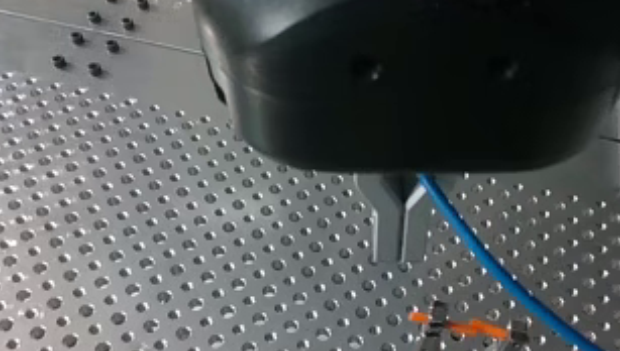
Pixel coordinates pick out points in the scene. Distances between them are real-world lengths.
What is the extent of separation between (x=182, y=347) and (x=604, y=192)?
31.4 centimetres

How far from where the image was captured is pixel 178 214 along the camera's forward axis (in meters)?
0.420

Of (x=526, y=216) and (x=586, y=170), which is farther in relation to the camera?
(x=586, y=170)

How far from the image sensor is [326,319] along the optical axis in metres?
0.371

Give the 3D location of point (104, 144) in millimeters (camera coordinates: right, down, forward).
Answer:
(-148, -22, 458)

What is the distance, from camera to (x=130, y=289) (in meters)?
0.387

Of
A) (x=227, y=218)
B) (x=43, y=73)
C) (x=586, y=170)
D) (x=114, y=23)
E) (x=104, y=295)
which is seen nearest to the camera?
(x=104, y=295)

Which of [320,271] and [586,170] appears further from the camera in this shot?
[586,170]

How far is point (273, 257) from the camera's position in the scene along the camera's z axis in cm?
39.9

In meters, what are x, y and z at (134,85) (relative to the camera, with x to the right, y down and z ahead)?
(-0.136, -0.069, 0.497)

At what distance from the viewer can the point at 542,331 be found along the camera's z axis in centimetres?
36.7

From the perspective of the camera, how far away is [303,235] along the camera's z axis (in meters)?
0.416

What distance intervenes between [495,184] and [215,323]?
0.222m

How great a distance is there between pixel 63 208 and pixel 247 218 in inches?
4.74

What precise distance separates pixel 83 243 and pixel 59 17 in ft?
0.777

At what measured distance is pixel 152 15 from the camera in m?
0.554

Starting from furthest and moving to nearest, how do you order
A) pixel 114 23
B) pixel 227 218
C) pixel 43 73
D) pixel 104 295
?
pixel 114 23
pixel 43 73
pixel 227 218
pixel 104 295

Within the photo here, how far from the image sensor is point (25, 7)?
1.822 feet

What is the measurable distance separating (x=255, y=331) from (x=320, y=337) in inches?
1.54

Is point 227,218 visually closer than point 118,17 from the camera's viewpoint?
Yes

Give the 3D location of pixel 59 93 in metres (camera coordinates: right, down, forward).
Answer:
(-0.190, -0.061, 0.490)

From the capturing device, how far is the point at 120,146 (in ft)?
1.499

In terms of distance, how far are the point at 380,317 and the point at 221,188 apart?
0.477ft
